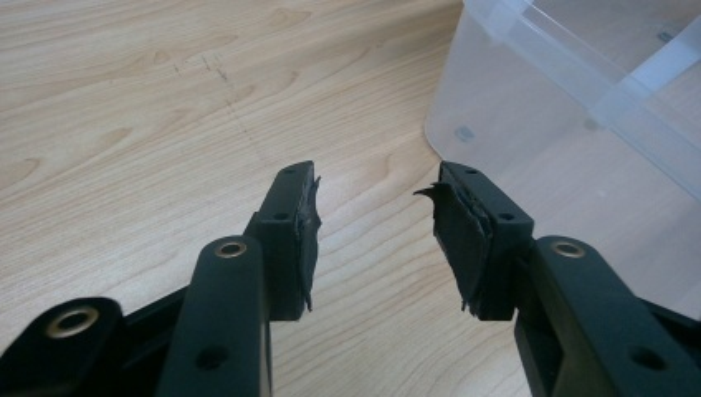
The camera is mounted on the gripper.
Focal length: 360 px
distance from the point at (298, 197) to the point at (698, 239) (cm)?
14.1

distance from the point at (440, 151) to the point at (227, 68) (cm)?
16.2

distance from the point at (584, 38) to the point at (308, 30) (cm)?
24.2

Let me know the depth of the point at (627, 27). (Unit: cm)
33.1

